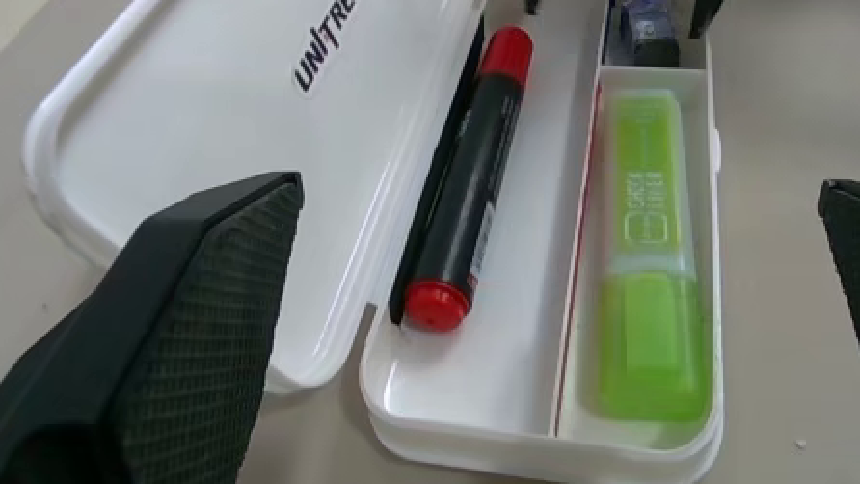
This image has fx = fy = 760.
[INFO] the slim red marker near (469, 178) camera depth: 22 centimetres.
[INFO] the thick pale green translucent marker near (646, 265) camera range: 21 centimetres.
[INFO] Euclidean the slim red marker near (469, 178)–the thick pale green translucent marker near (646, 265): 6 centimetres.
